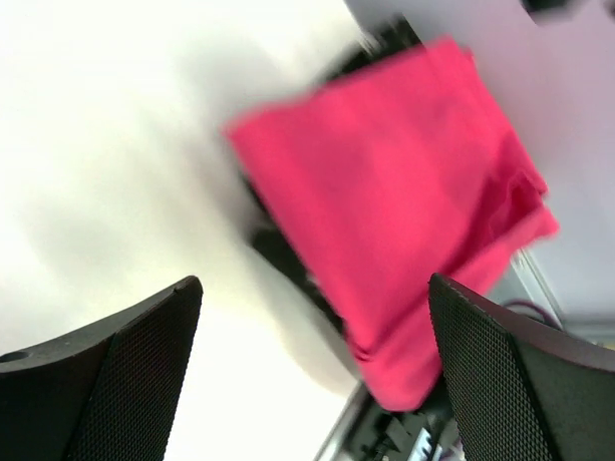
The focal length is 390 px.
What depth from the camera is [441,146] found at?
1.286 feet

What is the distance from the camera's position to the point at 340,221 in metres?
0.29

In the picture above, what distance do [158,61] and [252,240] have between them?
15.0 centimetres

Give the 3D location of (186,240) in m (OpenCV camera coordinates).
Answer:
(-0.086, 0.007, 0.281)

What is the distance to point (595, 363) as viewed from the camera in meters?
0.07

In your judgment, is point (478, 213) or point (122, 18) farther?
point (478, 213)

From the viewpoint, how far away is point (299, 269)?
30.0 centimetres

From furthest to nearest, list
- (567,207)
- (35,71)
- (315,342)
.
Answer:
(567,207), (315,342), (35,71)

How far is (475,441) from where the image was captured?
10.4cm

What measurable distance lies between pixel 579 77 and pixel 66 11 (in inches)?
18.95

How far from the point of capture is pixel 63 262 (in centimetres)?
23.4

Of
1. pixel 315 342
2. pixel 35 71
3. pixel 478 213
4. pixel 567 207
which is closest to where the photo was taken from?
pixel 35 71

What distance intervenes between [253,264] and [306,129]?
4.36 inches

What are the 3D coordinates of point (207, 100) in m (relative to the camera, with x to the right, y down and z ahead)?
(-0.079, -0.103, 0.312)

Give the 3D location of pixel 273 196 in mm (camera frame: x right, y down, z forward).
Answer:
(-23, -23, 270)

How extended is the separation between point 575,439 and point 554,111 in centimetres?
49.2

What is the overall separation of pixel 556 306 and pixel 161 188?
62.0 centimetres

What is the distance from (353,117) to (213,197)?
0.13m

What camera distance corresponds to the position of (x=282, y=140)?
0.28m

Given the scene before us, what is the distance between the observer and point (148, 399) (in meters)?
0.10

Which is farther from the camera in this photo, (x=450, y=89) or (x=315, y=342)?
(x=450, y=89)

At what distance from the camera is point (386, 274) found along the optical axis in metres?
0.30

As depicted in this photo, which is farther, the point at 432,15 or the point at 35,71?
the point at 432,15
